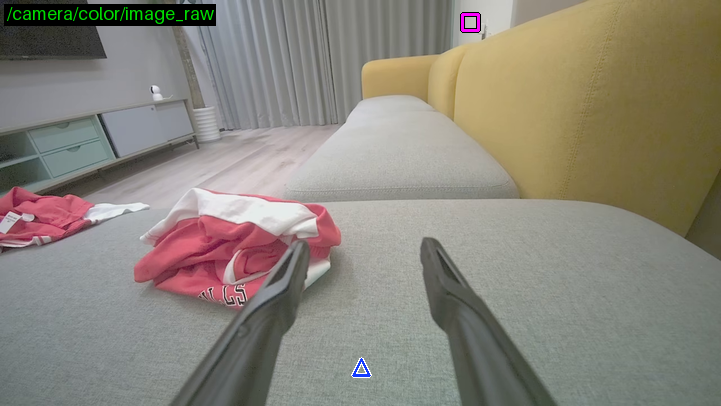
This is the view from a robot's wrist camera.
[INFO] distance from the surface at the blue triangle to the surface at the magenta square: 113.0 inches
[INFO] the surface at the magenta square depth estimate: 88.5 inches
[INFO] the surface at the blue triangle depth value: 7.5 inches
